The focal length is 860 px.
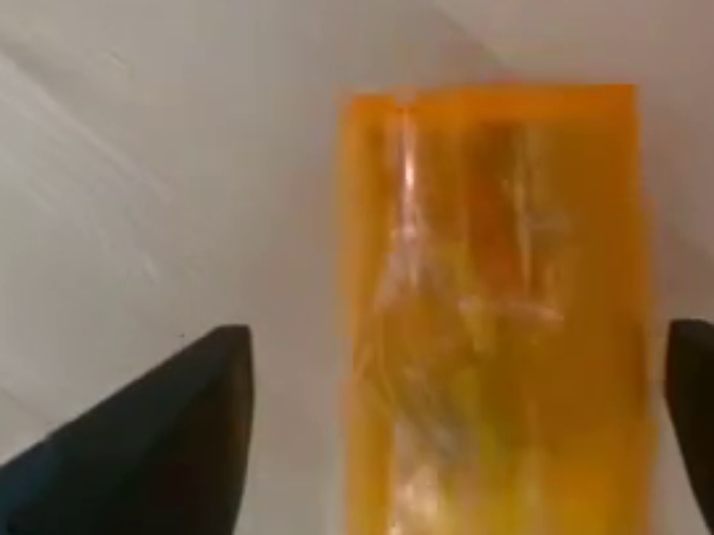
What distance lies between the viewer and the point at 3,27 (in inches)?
5.26

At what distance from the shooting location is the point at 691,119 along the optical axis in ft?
0.418

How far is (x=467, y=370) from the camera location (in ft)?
0.333

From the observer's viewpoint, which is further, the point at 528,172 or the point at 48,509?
the point at 528,172

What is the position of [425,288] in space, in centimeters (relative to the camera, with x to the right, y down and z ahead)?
(0.8, 0.2, 10.3)

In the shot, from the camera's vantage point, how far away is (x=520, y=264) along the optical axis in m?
0.100

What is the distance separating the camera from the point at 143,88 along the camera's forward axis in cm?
13.4

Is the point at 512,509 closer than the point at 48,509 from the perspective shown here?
No

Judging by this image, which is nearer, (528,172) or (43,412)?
(528,172)

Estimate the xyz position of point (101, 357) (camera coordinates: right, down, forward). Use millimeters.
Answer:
(-43, 15, 146)

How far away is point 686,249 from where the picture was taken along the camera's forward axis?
13.2cm

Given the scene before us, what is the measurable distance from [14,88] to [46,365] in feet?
0.152

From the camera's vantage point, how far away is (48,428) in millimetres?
150

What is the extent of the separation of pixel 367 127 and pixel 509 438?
42 millimetres

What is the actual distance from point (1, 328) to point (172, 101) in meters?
0.049

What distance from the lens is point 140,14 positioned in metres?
0.131

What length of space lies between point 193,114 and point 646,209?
73 mm
